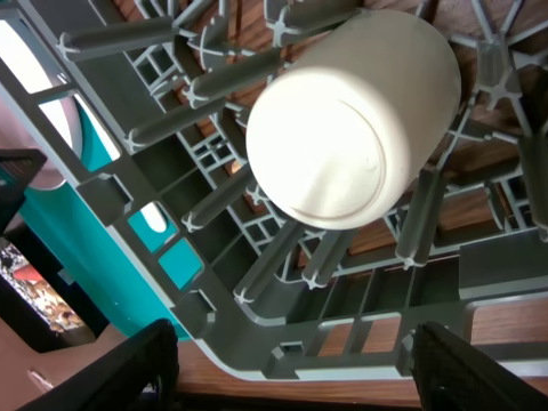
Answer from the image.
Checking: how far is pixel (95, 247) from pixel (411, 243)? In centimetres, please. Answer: Just about 41.4 centimetres.
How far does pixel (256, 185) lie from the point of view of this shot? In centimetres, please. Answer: Estimated at 26.8 centimetres.
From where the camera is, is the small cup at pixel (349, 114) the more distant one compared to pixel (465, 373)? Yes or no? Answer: Yes
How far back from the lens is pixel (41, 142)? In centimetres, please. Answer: Looks like 21.6 centimetres.
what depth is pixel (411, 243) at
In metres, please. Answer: Its depth is about 0.154 metres.
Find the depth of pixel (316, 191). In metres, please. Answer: 0.123 metres.
